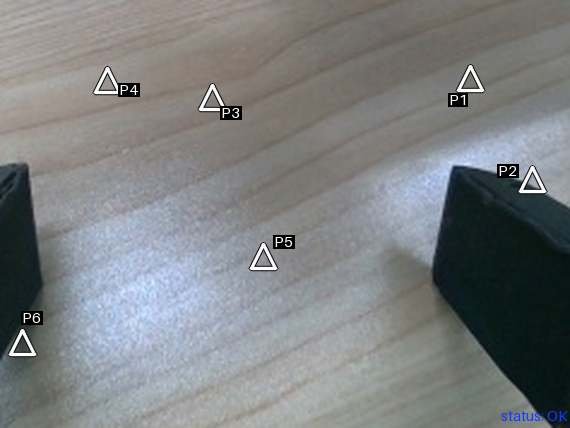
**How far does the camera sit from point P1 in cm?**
13.6 cm

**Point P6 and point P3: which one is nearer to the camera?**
point P6

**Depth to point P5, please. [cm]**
10.8 cm

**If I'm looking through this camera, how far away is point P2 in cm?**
12.5 cm

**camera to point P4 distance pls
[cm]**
11.9 cm

